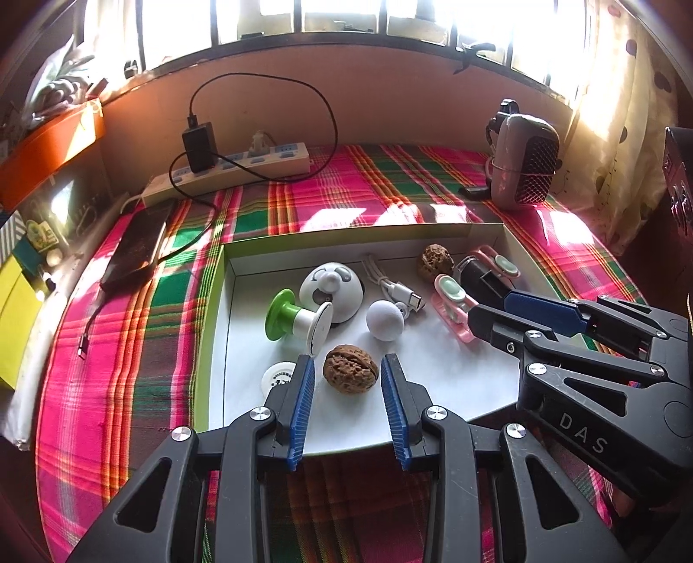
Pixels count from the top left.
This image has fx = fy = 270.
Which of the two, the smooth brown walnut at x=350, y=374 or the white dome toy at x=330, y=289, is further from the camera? white dome toy
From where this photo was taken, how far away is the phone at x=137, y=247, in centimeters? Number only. 22.0
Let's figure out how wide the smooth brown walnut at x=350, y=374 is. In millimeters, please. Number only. 29
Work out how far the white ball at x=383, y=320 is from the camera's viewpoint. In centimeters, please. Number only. 15.8
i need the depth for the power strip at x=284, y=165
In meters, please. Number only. 0.319
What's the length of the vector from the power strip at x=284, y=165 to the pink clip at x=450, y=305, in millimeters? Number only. 278
